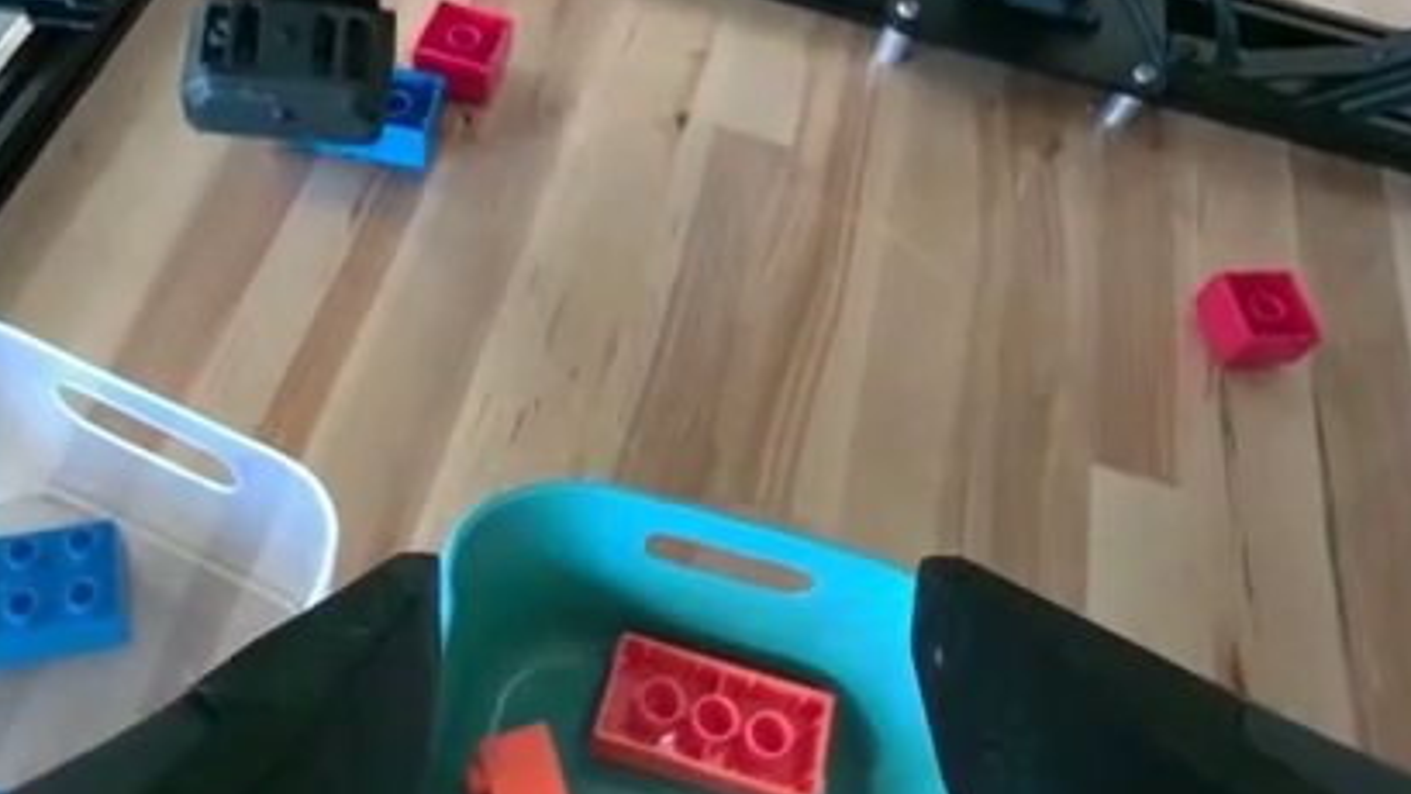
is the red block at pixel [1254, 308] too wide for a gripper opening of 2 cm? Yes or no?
Yes.
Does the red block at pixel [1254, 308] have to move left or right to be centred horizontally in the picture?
Left.
